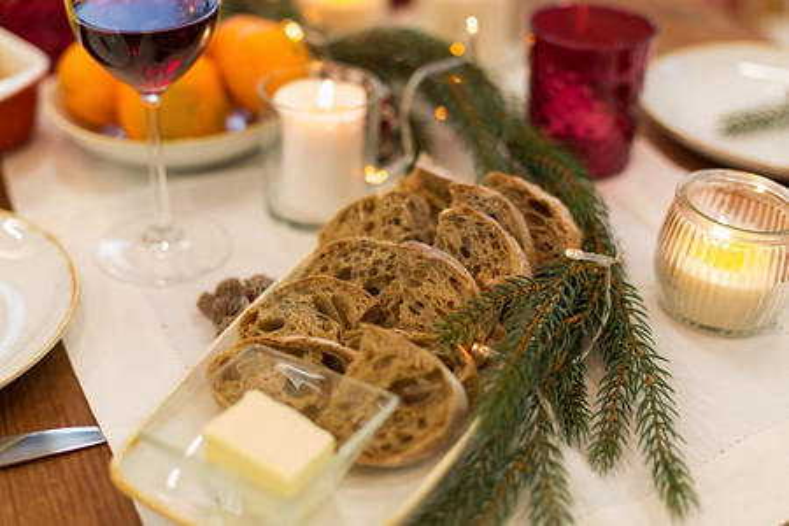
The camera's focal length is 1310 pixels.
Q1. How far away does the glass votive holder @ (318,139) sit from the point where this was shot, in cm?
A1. 99 centimetres

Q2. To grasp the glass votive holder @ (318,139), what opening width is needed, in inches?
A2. 3 inches

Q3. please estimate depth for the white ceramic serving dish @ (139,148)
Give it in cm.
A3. 104 centimetres

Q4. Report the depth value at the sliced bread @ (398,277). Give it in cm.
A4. 84 centimetres

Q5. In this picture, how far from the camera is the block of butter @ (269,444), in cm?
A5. 72 centimetres

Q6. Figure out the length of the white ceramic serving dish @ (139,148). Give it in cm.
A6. 17 centimetres

